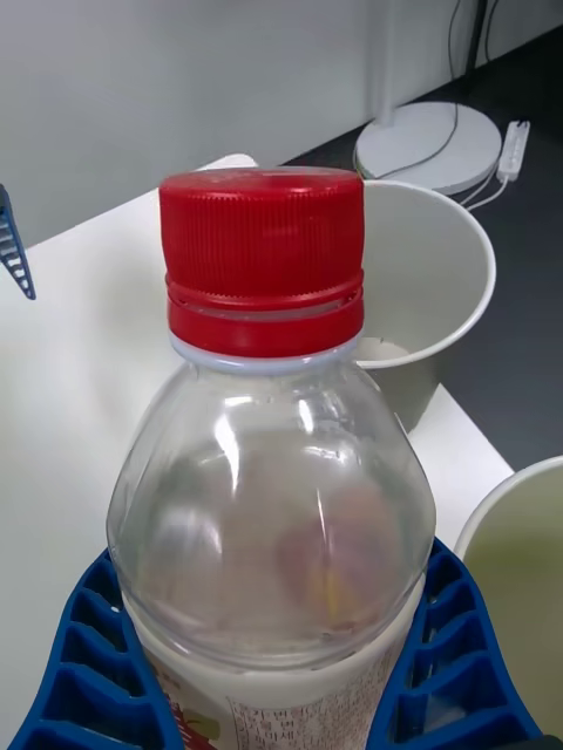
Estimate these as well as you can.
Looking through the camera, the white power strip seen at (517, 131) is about one hundred eighty-four centimetres away.
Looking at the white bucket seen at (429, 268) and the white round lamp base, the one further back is the white round lamp base.
